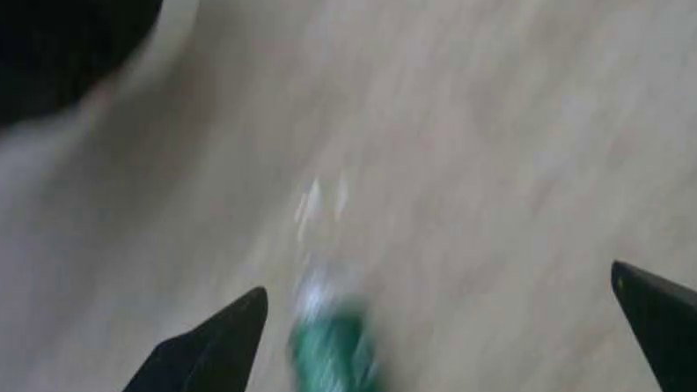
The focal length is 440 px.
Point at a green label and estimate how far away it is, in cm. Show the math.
Position in the image: (337, 373)
Opposite edges: (295, 381), (377, 365)
Apparent span = sqrt((377 - 295)^2 + (381 - 365)^2) = 84 px
True span: about 6.2 cm
Distance from the camera = focal length * true span / apparent span = 440 * 6.2 / 84 = 32.5 cm
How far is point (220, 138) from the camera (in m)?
0.497
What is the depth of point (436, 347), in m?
0.339
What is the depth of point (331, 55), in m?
0.511
